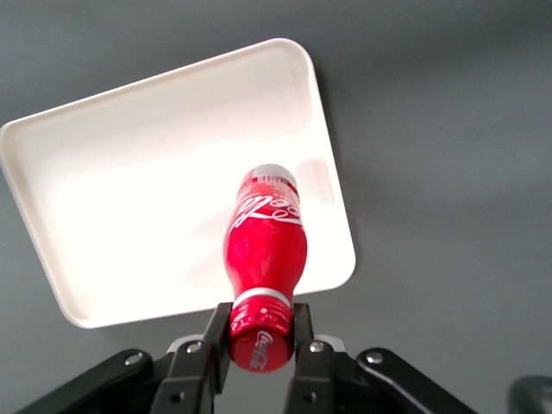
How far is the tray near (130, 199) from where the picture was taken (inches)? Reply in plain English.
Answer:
Somewhere near 15.2 inches.
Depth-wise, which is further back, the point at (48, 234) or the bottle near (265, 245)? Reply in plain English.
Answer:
My answer is the point at (48, 234).
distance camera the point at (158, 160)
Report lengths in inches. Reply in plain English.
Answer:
About 14.6 inches from the camera.
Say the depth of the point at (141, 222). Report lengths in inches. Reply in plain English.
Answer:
Roughly 15.4 inches from the viewpoint.
